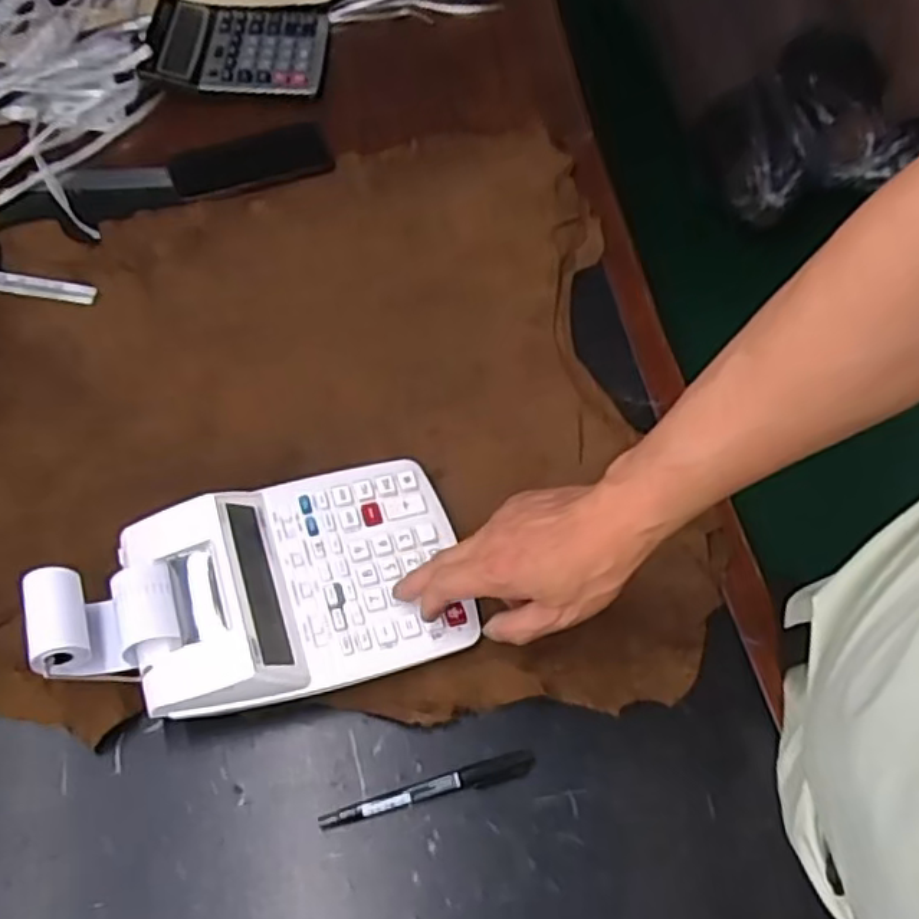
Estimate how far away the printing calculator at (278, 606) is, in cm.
56.3
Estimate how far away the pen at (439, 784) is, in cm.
52.0
